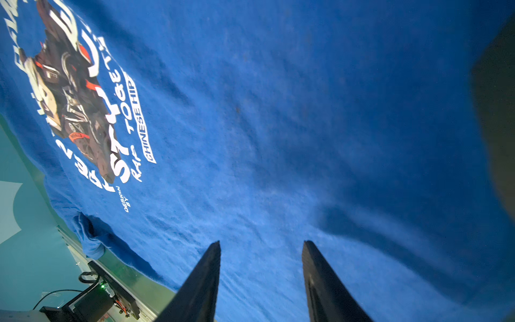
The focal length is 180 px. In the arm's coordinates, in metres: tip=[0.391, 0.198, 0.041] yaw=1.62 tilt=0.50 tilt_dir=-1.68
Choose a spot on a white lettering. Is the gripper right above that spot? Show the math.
White lettering: at (114, 117)
Where the gripper would land: (275, 220)
Gap right in the picture ≈ -0.154 m
Gap up in the picture ≈ 0.048 m
Picture right, in the arm's axes = (cos(yaw), sin(yaw)) = (cos(1.62), sin(1.62)) = (-0.049, 0.999)
Picture up, in the arm's axes = (-sin(yaw), cos(yaw)) = (-0.999, -0.049)
Move = gap right × picture right + gap up × picture up = -0.154 × (-0.049, 0.999) + 0.048 × (-0.999, -0.049) = (-0.040, -0.156) m
Target = tip + move = (0.391, 0.198) + (-0.040, -0.156) = (0.351, 0.042) m
Distance to move = √((-0.040)² + (-0.156)²) = 0.161 m
Lined up (within 0.02 m)? 0.161 ≥ 0.02, so no
